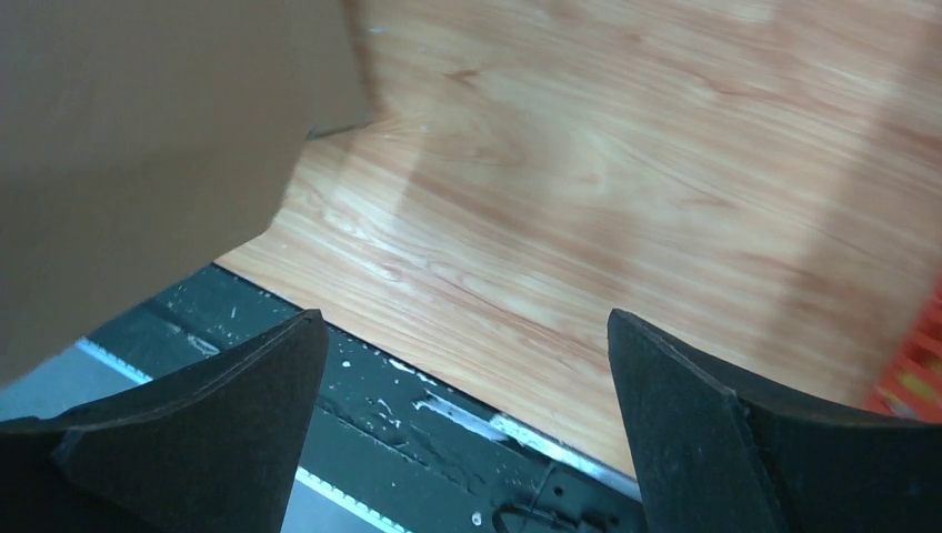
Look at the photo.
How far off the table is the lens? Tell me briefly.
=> The camera is at 32.2 cm.
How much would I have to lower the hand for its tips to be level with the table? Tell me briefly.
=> The tips are 18.0 cm up.
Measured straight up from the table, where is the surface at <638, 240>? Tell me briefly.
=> It's 0.0 cm up.
